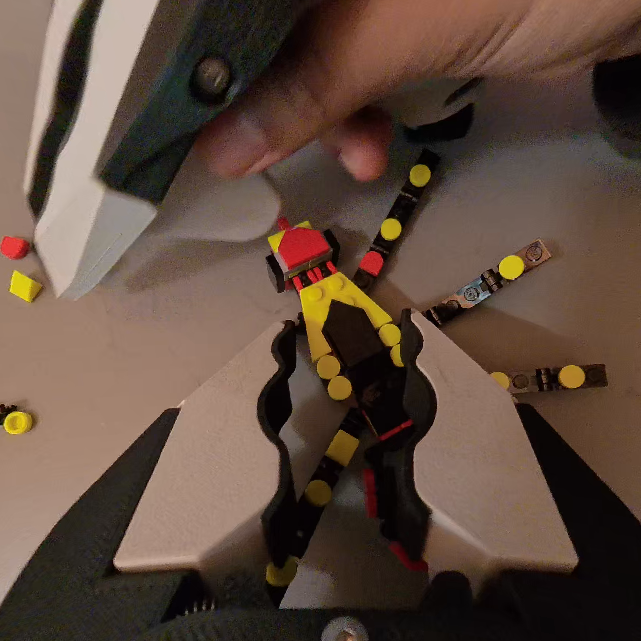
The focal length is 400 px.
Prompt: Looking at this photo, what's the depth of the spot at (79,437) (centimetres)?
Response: About 14.8 centimetres.

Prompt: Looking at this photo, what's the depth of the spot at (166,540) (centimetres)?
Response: About 6.4 centimetres.

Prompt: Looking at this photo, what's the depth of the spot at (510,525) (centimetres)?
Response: About 6.2 centimetres.

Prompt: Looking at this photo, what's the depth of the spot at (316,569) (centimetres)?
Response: About 13.2 centimetres.

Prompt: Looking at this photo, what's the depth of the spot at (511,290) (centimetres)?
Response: About 16.0 centimetres.

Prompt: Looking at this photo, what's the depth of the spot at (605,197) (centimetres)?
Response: About 17.0 centimetres.

